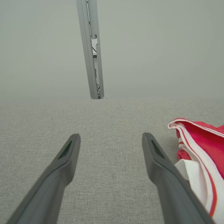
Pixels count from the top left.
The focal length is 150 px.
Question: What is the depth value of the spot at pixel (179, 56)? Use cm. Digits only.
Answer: 63.2

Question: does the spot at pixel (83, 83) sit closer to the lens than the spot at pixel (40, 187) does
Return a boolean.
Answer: False

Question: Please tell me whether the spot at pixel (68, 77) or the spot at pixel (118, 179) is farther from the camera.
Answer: spot at pixel (68, 77)

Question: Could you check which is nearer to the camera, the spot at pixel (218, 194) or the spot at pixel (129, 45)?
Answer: spot at pixel (218, 194)

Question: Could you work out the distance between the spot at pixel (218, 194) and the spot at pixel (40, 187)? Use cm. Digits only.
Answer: 14.3

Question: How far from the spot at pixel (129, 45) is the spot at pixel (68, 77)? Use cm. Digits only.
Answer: 28.9

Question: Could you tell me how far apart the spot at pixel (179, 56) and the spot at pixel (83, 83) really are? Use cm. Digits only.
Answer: 41.1

